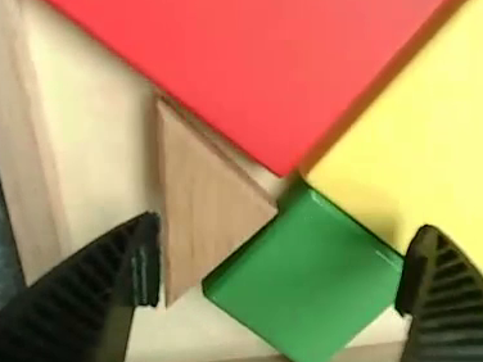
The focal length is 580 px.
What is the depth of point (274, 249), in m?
0.126
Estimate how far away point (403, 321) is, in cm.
14.4
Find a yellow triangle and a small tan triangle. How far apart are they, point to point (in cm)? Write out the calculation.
Yellow triangle: pixel (438, 153), depth: about 12.0 cm
Small tan triangle: pixel (216, 208), depth: about 12.4 cm
Gap in the image plane: about 4.7 cm
Depth gap = 12.4 - 12.0 = 0.4 cm
Distance = sqrt(gap in the image plane^2 + depth gap^2) = sqrt(4.7^2 + 0.4^2) = 4.7 cm
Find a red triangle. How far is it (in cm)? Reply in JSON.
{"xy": [272, 32], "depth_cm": 11.1}
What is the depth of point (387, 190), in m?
0.123
